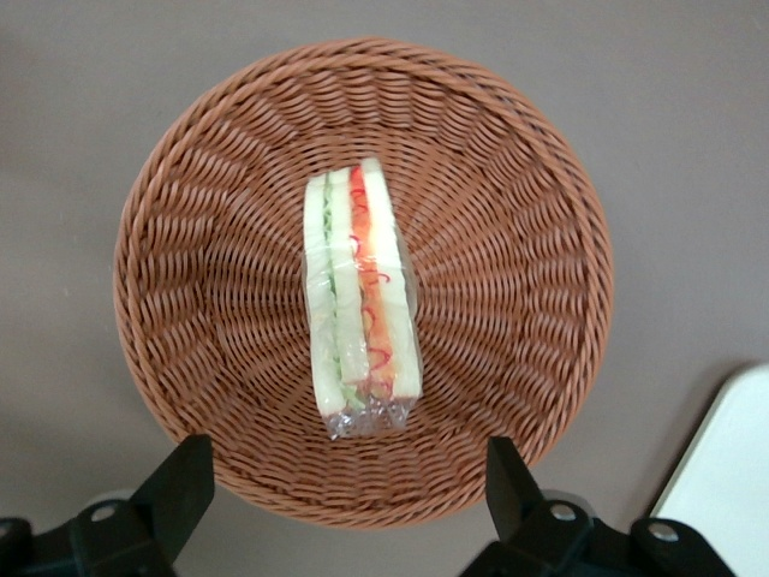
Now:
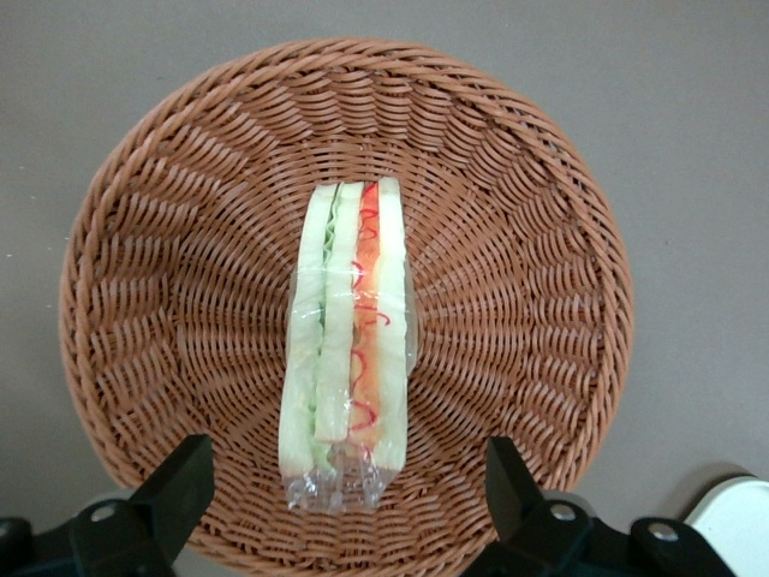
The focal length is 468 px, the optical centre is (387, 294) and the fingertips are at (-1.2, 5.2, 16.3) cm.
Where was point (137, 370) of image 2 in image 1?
[190, 367]
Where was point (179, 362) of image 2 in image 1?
[223, 355]
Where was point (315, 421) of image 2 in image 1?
[340, 368]
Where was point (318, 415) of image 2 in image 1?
[342, 363]
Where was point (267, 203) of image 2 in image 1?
[270, 203]
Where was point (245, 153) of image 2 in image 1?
[243, 162]
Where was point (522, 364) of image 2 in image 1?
[523, 302]
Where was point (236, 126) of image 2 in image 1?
[230, 141]
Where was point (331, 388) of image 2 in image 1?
[348, 339]
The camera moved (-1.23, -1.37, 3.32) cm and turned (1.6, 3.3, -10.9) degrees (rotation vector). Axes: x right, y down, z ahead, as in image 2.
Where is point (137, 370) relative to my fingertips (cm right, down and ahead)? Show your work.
Same point in image 1: (190, 367)
Lens distortion: small
Without the rotation = (190, 367) rotated by (-1.6, -3.3, 10.9) degrees = (145, 340)
Parallax in y = 340 − 370 = -30 px
Pixels from centre = 340 − 294 = 46 px
Depth = (focal length × move down − pixels from centre × move ahead) ÷ parallax = (468 × (-1.37) − 46 × 3.32) ÷ (-30) = (-641.16 − 152.72) ÷ (-30) = -793.88 ÷ (-30) = 26.5 cm
Right of the camera = (x − centre x) × depth ÷ focal length = (137 − 387) × 26.5 ÷ 468 = -14.2 cm
Down from the camera = (y − centre y) × depth ÷ focal length = (370 − 294) × 26.5 ÷ 468 = 4.3 cm
Offset = (right, down, depth) − fingertips = (-14.2, 4.3, 26.5) − (-1.2, 5.2, 16.3) = (-13.0, -0.9, 10.2) cm
Between the fingers? no
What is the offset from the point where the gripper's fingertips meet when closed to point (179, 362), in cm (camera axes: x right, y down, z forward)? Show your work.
Same point in image 1: (223, 355)
Lens distortion: small
Without the rotation = (223, 355) rotated by (-1.6, -3.3, 10.9) degrees = (181, 334)
Parallax in y = 334 − 362 = -28 px
Pixels from centre = 334 − 294 = 40 px
Depth = (focal length × move down − pixels from centre × move ahead) ÷ parallax = (468 × (-1.37) − 40 × 3.32) ÷ (-28) = (-641.16 − 132.8) ÷ (-28) = -773.96 ÷ (-28) = 27.6 cm
Right of the camera = (x − centre x) × depth ÷ focal length = (179 − 387) × 27.6 ÷ 468 = -12.3 cm
Down from the camera = (y − centre y) × depth ÷ focal length = (362 − 294) × 27.6 ÷ 468 = 4.0 cm
Offset = (right, down, depth) − fingertips = (-12.3, 4.0, 27.6) − (-1.2, 5.2, 16.3) = (-11.1, -1.2, 11.3) cm
Between the fingers? no
